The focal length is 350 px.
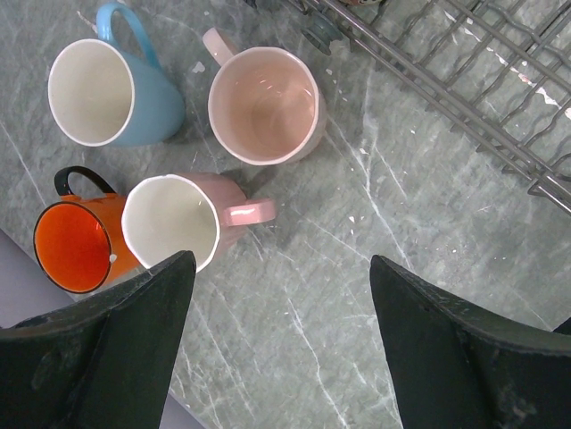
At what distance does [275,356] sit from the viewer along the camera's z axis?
0.395 metres

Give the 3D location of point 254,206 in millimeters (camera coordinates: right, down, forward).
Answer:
(-23, -8, 267)

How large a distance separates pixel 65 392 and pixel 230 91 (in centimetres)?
26.1

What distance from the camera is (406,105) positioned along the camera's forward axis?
1.066 ft

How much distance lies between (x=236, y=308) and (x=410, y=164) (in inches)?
9.49

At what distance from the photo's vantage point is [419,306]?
0.329ft

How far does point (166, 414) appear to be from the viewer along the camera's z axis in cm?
44.0

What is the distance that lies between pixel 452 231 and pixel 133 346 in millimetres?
313

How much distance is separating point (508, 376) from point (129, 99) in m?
0.372

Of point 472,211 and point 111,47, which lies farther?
point 472,211

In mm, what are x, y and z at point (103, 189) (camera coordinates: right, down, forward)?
(-199, -31, 381)

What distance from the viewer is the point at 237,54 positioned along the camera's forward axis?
262mm

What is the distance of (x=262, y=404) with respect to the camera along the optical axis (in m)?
0.409

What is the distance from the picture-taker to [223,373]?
1.357ft

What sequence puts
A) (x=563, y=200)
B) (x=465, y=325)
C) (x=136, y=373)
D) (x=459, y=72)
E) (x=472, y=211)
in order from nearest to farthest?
(x=465, y=325)
(x=136, y=373)
(x=563, y=200)
(x=459, y=72)
(x=472, y=211)

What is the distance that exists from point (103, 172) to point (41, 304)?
0.652ft

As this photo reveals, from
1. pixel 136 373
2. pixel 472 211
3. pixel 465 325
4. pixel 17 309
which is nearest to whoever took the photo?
pixel 465 325

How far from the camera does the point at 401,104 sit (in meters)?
0.326

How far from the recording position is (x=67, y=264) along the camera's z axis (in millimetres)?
355

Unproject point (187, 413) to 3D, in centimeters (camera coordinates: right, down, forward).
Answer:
(-12.2, 24.7, 43.7)

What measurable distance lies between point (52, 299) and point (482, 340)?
53.3 centimetres

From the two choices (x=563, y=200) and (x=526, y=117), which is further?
(x=526, y=117)
